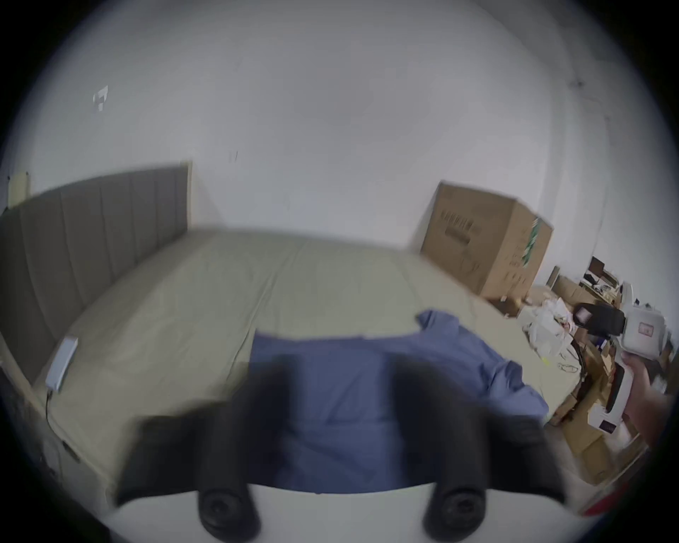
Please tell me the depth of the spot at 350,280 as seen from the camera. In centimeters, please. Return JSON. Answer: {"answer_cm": 69.9}
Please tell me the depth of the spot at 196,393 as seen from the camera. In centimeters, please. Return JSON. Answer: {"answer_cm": 23.4}
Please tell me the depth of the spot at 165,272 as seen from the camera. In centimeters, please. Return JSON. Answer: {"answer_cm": 48.2}
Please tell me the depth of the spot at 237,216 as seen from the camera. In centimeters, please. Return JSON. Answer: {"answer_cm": 102.6}
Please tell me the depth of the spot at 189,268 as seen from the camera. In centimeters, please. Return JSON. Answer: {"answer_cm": 53.4}
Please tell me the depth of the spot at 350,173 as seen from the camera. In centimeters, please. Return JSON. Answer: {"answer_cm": 102.8}
